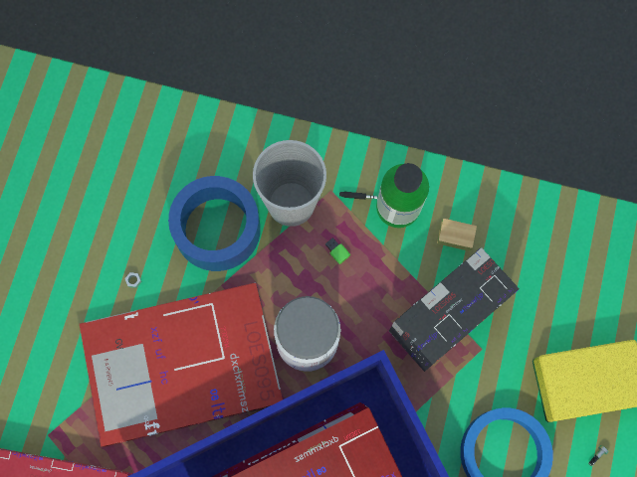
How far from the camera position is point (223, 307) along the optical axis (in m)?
1.047

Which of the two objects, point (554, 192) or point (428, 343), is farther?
point (554, 192)

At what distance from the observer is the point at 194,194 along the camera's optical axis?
41.36 inches

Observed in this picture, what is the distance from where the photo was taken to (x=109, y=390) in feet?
3.354

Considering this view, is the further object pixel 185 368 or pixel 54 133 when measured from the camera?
pixel 54 133

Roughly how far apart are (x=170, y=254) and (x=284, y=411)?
0.757 feet

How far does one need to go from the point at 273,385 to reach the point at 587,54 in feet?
4.462

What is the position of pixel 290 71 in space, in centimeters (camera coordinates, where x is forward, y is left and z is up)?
(203.9, 6.4, 37.7)

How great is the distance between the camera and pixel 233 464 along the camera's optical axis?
1.015 metres

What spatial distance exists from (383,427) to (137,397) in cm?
28.0

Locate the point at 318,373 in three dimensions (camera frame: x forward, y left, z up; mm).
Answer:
(1044, -1, -156)

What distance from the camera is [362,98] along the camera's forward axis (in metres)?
2.024

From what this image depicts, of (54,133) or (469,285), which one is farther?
(54,133)

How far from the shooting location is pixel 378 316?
1.062m

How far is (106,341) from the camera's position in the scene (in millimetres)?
1036

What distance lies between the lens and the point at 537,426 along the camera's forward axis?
1.010 m

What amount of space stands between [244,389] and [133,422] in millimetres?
128
